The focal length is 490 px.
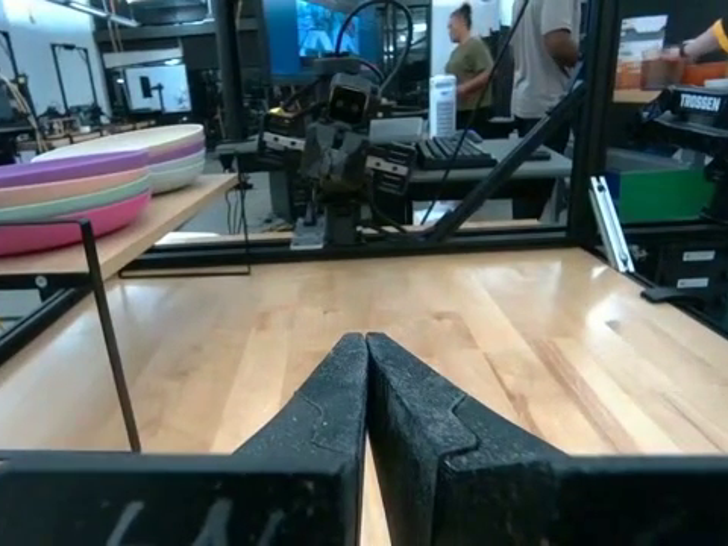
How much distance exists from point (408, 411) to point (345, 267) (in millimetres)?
664

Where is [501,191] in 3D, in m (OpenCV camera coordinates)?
(0.250, -0.150, 0.931)

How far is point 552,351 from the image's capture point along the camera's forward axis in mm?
479

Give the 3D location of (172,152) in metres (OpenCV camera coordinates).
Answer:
(-0.210, -0.132, 0.521)

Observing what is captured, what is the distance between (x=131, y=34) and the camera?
11.917ft

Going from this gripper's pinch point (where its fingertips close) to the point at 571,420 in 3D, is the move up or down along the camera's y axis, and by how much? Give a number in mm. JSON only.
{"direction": "down", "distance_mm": 91}

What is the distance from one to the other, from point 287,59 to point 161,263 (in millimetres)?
514

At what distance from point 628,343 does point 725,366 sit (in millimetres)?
74

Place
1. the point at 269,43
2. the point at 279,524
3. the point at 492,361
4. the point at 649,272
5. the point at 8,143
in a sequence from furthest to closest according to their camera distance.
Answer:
1. the point at 8,143
2. the point at 269,43
3. the point at 649,272
4. the point at 492,361
5. the point at 279,524

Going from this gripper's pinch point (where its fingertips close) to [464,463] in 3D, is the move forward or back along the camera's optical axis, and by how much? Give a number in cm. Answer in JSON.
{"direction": "back", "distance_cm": 5.3}

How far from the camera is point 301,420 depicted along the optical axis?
2.62 inches

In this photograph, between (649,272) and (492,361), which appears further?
(649,272)

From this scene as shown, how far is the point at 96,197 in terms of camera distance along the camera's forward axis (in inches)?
13.51

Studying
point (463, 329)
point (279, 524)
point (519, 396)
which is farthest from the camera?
point (463, 329)

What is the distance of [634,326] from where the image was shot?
1.711ft

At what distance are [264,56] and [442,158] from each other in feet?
1.367

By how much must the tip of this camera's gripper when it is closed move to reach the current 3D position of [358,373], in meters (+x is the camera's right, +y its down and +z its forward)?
(-0.002, -0.003, -0.026)

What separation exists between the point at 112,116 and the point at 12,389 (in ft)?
12.956

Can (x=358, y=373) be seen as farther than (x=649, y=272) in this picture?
No

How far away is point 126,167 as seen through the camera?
367 millimetres

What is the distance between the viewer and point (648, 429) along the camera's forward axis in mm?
368

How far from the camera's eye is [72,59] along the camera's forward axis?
3.615m

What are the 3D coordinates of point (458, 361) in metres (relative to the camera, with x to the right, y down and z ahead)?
(0.087, 0.083, 0.465)

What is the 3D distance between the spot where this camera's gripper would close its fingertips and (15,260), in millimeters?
319

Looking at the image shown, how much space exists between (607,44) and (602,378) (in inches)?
19.14

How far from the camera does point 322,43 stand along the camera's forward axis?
1.024 m

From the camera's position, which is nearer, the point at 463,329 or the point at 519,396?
the point at 519,396
